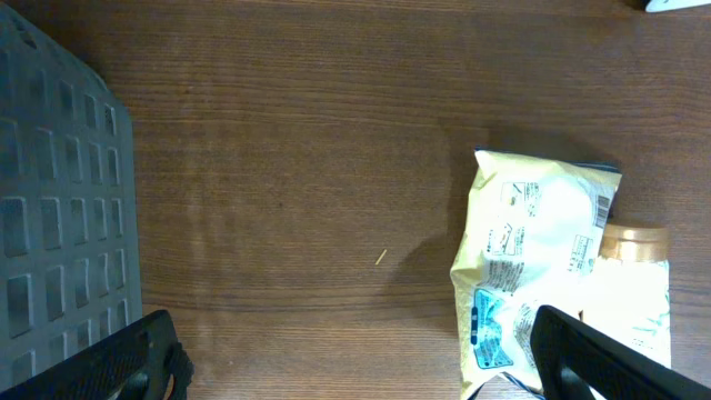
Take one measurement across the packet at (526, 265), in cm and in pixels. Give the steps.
Actual size ≈ 16.9 cm
Edge pixels: (504, 374), (549, 161)
Size in pixels = √((549 − 504)² + (374 − 161)²) = 218 px
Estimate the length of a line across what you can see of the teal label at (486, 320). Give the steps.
Actual size ≈ 5.7 cm
Edge pixels: (482, 289), (494, 367)
Size in pixels = √((494 − 482)² + (367 − 289)²) = 79 px
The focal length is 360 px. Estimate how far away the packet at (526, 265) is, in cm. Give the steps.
Distance = focal length × actual size / size in pixels = 360 × 16.9 / 218 = 27.9 cm
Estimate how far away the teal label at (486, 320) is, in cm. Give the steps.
Distance = focal length × actual size / size in pixels = 360 × 5.7 / 79 = 26.0 cm
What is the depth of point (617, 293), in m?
0.296
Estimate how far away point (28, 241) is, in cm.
18.4
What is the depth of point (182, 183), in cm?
31.4
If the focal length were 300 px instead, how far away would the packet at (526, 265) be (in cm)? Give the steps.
Distance = focal length × actual size / size in pixels = 300 × 16.9 / 218 = 23.3 cm
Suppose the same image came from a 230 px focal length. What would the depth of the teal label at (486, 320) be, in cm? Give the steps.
Distance = focal length × actual size / size in pixels = 230 × 5.7 / 79 = 16.6 cm
